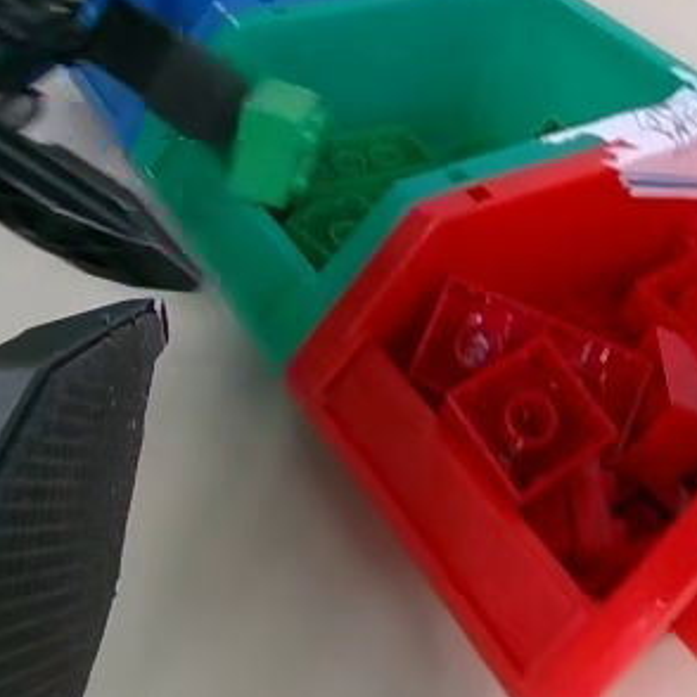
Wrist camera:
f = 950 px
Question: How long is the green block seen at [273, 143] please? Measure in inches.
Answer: 1.4 inches.

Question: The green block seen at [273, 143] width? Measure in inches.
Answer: 0.9 inches.

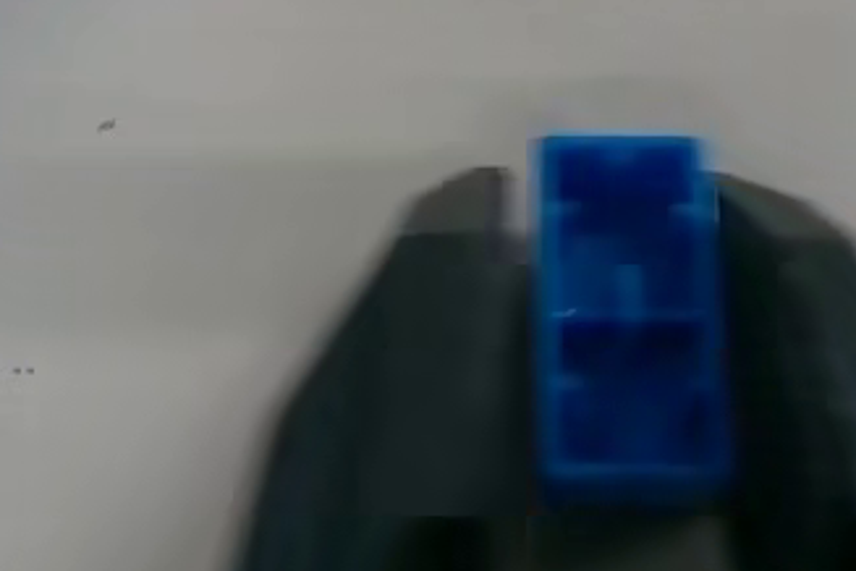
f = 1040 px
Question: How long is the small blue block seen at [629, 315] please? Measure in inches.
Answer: 1.2 inches.

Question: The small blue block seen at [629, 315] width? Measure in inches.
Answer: 0.6 inches.

